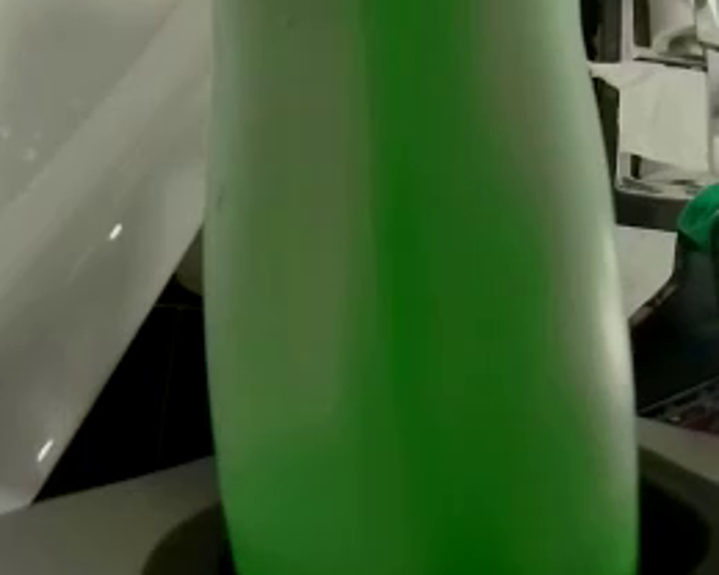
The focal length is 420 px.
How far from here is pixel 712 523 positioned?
0.05m

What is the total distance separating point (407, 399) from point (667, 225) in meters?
0.36

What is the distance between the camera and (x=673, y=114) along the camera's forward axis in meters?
0.27

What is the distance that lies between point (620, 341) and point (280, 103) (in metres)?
0.06

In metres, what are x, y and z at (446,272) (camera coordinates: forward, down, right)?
(0.051, -0.002, 0.011)

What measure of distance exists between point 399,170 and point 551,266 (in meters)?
0.02

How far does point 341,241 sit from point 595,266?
0.119ft

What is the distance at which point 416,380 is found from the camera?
0.169 feet

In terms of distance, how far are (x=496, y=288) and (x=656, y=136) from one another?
0.34m

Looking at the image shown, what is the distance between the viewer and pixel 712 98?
0.845 feet

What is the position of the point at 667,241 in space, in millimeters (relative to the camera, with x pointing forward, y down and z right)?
(298, -30, 266)

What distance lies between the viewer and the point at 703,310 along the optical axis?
0.16 meters

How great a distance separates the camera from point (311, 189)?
5.4 cm

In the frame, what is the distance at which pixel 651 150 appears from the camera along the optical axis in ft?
0.91

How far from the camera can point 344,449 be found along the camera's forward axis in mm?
55

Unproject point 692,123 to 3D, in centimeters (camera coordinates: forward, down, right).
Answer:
(26.4, -13.4, 28.6)

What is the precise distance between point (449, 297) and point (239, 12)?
0.189 ft

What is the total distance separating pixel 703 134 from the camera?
0.26m
